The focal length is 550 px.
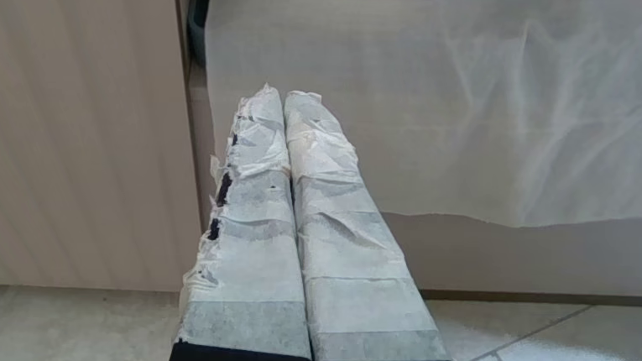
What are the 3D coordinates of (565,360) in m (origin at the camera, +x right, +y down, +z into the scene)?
(0.303, 0.226, 0.756)

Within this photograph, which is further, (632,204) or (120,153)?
(632,204)

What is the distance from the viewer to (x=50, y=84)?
0.365 metres

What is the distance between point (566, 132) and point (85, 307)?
592 millimetres

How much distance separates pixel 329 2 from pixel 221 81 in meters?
0.098

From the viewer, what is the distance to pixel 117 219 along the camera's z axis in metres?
0.523

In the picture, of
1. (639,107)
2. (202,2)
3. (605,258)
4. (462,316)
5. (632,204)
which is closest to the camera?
(202,2)

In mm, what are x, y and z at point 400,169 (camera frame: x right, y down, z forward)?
(66, -11, 483)

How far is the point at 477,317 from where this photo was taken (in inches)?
30.35

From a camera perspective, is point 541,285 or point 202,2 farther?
point 541,285

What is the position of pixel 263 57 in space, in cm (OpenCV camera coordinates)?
(-4.4, -9.1, 39.6)

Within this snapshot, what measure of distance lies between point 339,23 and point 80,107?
203 millimetres

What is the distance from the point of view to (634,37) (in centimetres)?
42.2

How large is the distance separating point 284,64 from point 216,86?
5.4 cm

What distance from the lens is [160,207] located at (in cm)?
51.0

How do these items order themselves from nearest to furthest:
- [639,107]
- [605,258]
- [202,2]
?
[202,2] < [639,107] < [605,258]

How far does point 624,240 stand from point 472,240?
0.156 metres

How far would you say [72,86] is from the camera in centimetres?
36.8

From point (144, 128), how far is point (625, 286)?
63.7 centimetres

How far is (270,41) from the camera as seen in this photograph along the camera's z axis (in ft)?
1.285

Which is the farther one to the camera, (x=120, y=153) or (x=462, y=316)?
(x=462, y=316)

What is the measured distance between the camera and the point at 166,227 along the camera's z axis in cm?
54.1

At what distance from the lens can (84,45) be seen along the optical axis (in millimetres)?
339
